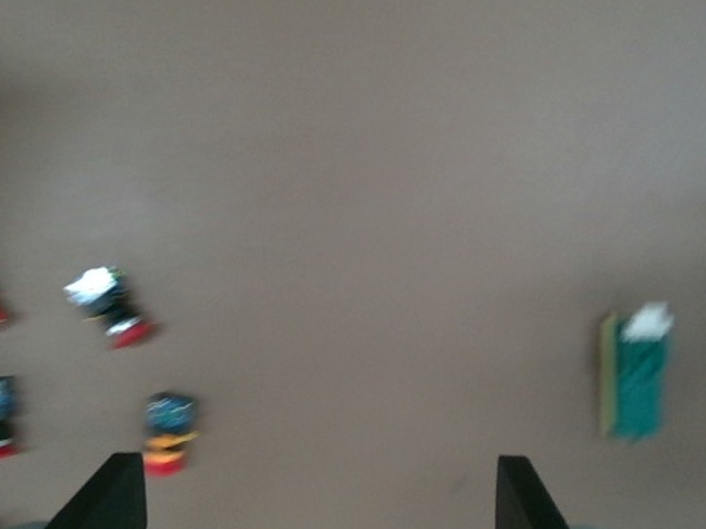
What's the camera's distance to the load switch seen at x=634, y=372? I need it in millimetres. 589 mm
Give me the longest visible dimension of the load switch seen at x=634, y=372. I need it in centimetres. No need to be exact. 14 cm
